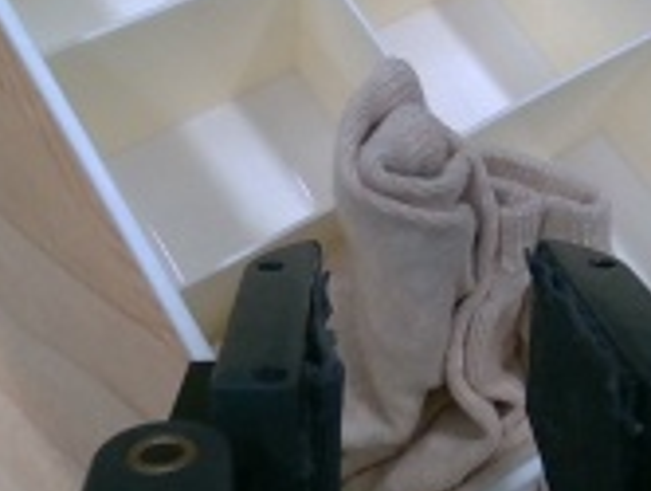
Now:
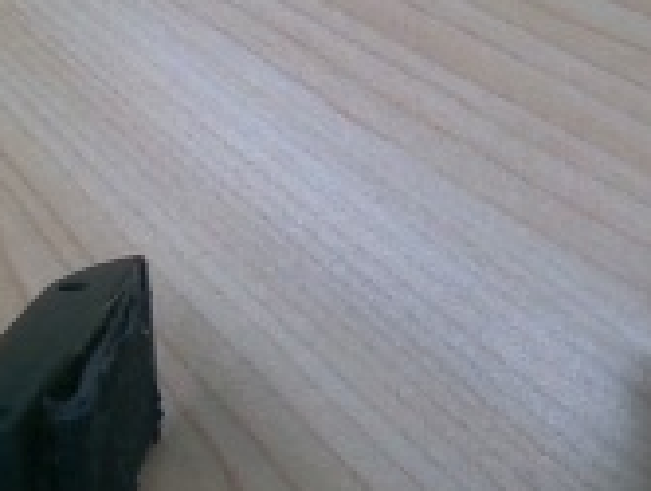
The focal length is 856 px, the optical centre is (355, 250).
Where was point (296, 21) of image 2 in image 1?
out of view
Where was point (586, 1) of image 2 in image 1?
out of view
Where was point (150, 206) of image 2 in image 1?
out of view
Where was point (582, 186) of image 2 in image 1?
out of view
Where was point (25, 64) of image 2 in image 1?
out of view
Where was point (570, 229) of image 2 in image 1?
out of view
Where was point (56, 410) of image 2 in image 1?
on the gripper
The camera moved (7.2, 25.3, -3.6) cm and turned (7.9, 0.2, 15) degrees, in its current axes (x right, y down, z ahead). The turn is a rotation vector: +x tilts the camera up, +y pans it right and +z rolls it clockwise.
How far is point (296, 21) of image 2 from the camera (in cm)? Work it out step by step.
Same point in image 1: out of view, so can't triangulate
Estimated depth ≈ 14.0 cm
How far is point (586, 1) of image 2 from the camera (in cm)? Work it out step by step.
Same point in image 1: out of view, so can't triangulate
Estimated depth ≈ 14.2 cm
